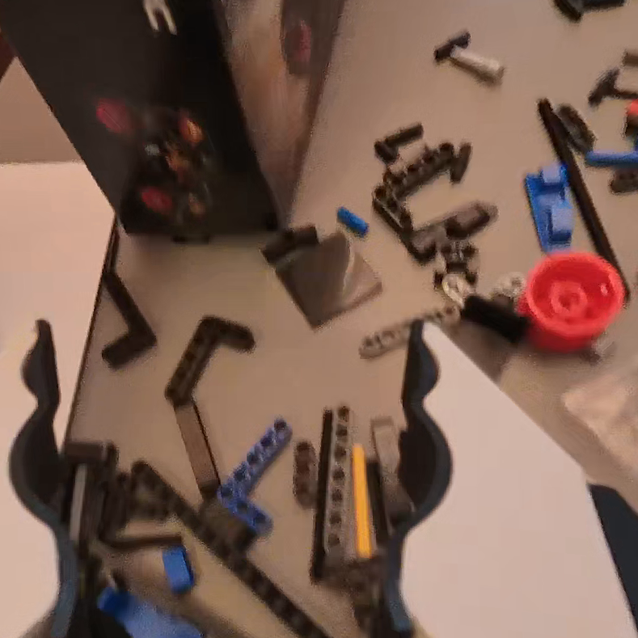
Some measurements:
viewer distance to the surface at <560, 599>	7.4 cm
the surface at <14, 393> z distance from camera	10.1 cm
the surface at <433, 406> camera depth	10.7 cm
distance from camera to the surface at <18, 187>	31.6 cm
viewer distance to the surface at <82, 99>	22.1 cm
